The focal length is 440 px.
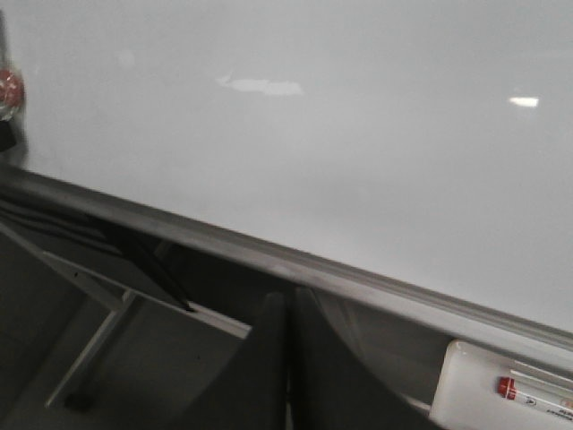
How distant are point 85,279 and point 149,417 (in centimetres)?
39.3

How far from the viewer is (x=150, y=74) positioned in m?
0.276

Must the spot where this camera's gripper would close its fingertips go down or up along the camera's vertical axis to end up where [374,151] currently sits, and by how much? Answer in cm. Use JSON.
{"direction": "up", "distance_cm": 5.8}

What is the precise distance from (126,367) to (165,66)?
116.7 centimetres

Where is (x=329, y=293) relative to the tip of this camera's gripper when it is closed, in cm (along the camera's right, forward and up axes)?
(2.1, 12.7, -1.7)

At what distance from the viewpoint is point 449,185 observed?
201 mm

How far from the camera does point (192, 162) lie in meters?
0.278

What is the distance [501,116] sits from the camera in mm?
184

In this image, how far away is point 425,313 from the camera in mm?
220

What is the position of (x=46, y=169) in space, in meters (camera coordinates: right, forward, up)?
(-0.199, 0.361, 0.029)

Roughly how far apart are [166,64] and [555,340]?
0.251 m

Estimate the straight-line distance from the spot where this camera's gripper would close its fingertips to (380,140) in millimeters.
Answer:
122

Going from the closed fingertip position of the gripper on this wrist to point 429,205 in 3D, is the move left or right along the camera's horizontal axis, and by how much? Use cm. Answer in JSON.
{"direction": "right", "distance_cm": 6.5}

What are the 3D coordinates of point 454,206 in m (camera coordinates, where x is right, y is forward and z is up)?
(0.076, 0.202, 0.000)

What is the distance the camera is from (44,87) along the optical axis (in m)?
0.333

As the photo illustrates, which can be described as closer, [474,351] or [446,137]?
[446,137]

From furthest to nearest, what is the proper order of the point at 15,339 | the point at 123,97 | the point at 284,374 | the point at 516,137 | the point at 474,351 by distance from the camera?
1. the point at 15,339
2. the point at 474,351
3. the point at 123,97
4. the point at 516,137
5. the point at 284,374

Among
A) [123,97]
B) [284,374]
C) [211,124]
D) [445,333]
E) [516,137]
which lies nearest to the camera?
[284,374]

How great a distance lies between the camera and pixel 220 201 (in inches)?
10.80

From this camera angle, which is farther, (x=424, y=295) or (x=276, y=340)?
(x=424, y=295)

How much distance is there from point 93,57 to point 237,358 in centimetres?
28.0

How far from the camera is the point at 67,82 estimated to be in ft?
1.045

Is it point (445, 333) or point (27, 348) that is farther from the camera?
point (27, 348)

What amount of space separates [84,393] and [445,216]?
129.7 cm

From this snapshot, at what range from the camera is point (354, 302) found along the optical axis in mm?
238

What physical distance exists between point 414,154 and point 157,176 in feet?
0.573

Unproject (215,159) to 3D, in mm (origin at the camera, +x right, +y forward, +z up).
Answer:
(-46, 268, 29)
